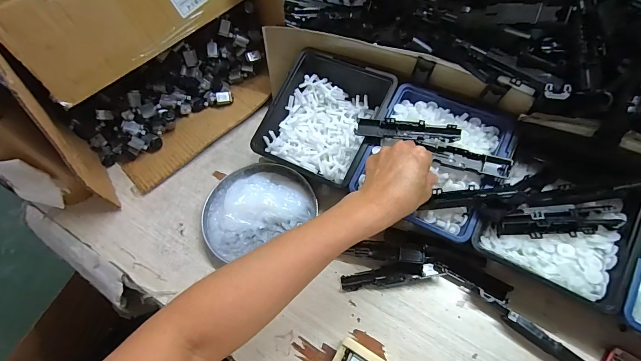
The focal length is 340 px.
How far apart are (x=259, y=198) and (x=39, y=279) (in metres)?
1.236

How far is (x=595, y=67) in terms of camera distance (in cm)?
33.2

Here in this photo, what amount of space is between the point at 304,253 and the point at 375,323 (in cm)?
14.9

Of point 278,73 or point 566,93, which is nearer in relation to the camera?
point 566,93

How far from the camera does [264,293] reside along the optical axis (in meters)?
0.271

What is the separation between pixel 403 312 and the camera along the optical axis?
0.376 metres

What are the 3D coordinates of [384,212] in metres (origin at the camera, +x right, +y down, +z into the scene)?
(0.058, 0.029, 0.305)

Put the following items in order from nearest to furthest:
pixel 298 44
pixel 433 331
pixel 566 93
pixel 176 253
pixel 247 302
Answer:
pixel 247 302 → pixel 566 93 → pixel 433 331 → pixel 176 253 → pixel 298 44

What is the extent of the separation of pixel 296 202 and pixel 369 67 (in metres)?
0.202

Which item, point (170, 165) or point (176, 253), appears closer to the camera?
point (176, 253)

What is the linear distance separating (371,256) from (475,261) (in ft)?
0.400

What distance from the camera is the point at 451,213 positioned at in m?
0.377

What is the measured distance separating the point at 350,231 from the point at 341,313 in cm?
13.2

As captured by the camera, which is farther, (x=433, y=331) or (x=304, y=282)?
(x=433, y=331)

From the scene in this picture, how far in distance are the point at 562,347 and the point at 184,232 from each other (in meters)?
0.441

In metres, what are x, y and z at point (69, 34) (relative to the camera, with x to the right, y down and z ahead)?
(-0.271, -0.157, 0.363)

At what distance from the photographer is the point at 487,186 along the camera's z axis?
37.3 centimetres

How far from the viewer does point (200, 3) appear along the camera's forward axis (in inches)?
17.00

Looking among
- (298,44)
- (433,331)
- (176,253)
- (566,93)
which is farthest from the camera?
(298,44)

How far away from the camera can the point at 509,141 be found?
387mm

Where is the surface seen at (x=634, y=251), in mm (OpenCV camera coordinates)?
(311, 70, 332)

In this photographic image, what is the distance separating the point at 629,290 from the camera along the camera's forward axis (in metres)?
0.322

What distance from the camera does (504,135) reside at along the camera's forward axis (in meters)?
0.393
